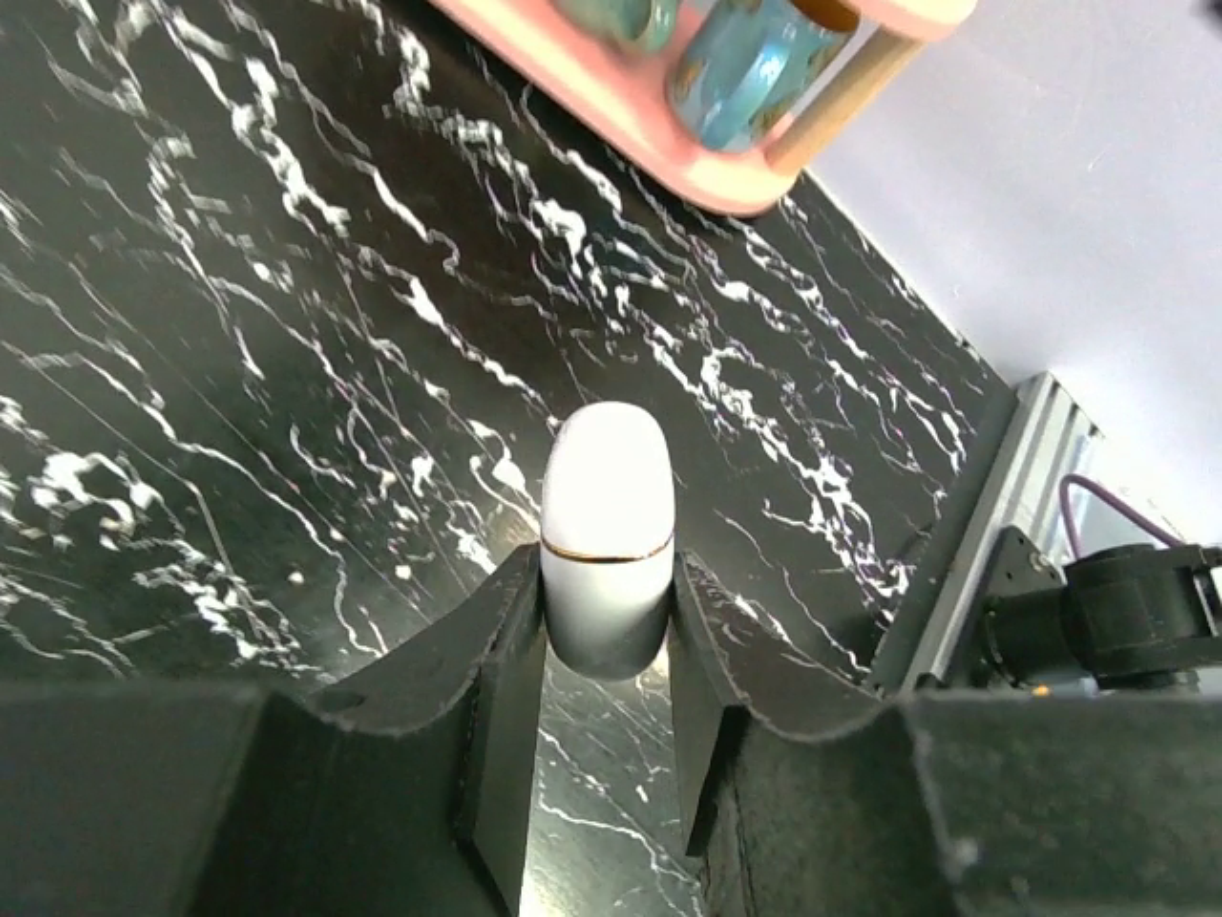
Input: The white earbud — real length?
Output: about 1.9 in
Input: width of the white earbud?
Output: about 0.9 in
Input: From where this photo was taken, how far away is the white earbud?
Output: about 4.7 in
